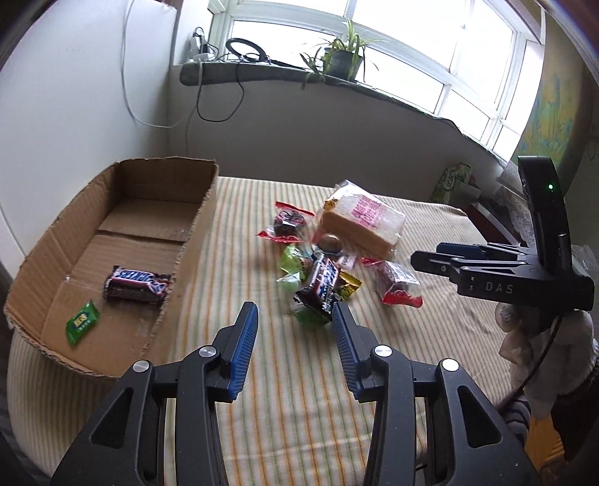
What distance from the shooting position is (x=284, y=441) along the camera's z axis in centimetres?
12.3

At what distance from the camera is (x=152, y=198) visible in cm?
27.8

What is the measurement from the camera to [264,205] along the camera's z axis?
0.321m

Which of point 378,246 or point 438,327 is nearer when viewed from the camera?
point 438,327

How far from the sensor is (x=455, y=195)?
0.795m

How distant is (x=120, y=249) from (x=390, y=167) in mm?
881

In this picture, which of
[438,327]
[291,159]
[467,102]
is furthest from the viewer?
[467,102]

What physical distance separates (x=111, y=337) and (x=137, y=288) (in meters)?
0.053

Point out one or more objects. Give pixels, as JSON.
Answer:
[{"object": "windowsill", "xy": [374, 88]}]

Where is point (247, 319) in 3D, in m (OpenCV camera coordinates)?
(-0.023, 0.034, 0.107)

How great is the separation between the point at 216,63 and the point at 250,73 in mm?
110

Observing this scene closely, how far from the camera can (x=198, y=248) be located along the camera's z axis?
22.5cm

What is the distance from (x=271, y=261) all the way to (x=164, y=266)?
0.116m

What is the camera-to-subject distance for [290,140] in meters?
0.688

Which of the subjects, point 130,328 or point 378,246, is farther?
point 378,246

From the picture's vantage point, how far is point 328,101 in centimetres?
60.6

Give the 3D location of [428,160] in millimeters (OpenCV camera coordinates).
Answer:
(551, -365, 788)

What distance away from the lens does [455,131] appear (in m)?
0.686
